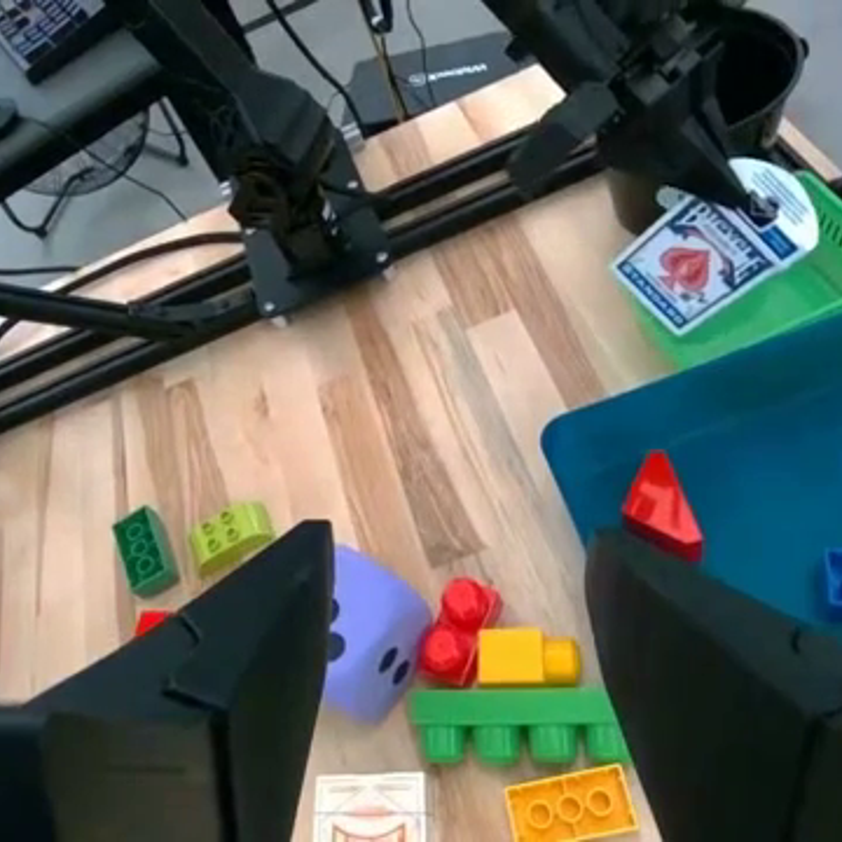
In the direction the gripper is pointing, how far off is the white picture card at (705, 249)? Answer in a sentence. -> Looking down the gripper's axis, the fingertips are behind the white picture card at (705, 249) by 0.383 metres.
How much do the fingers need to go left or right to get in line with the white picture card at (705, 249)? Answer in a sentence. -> The lateral offset of the white picture card at (705, 249) from the gripper fingertips is 0.185 metres to the right.
